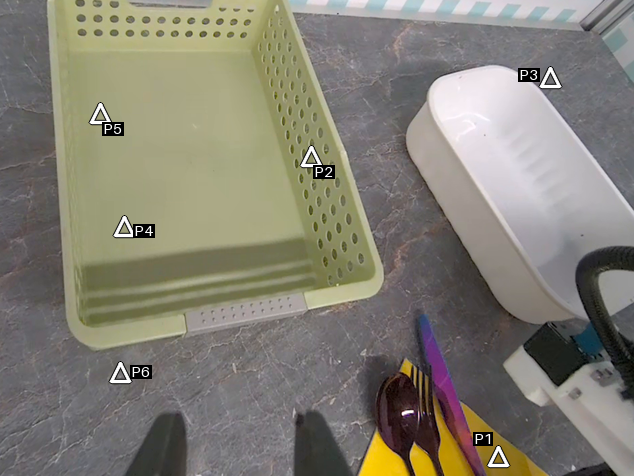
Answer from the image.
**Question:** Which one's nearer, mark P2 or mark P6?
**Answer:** Mark P6.

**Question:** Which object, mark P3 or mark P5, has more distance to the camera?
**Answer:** Mark P3.

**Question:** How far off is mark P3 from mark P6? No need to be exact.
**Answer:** 66 cm.

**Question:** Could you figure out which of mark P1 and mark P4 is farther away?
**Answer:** Mark P1.

